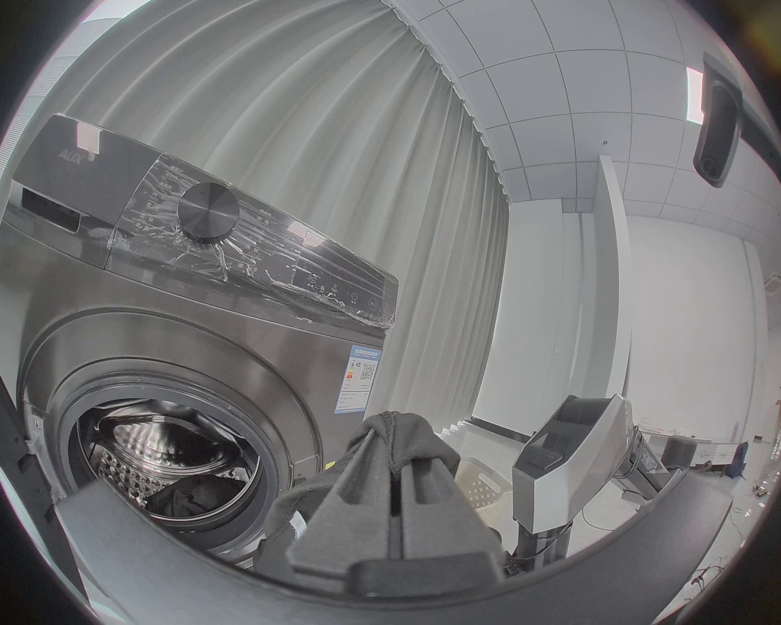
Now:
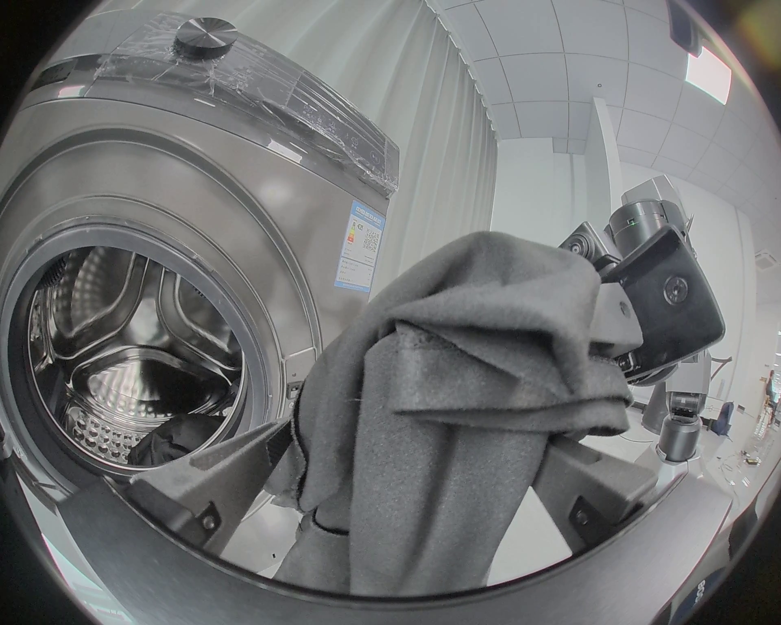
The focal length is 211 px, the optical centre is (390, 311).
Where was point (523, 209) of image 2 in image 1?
[534, 272]
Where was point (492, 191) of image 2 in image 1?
[503, 255]
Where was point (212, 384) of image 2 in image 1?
[224, 448]
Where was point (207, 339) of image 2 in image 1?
hidden
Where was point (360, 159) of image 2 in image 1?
[358, 312]
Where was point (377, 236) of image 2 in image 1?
[374, 366]
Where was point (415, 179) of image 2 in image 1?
[426, 258]
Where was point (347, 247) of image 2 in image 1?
[346, 383]
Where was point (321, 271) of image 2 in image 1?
[323, 404]
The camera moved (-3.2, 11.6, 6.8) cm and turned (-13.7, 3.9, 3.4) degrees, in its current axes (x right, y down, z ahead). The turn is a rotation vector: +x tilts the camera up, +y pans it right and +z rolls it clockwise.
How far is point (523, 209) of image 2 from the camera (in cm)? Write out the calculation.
Same point in image 1: (534, 272)
Lens distortion: too large to triangulate
Estimated depth ≈ 208.1 cm
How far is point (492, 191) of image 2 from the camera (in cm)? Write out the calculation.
Same point in image 1: (503, 255)
Lens distortion: too large to triangulate
Estimated depth ≈ 215.5 cm
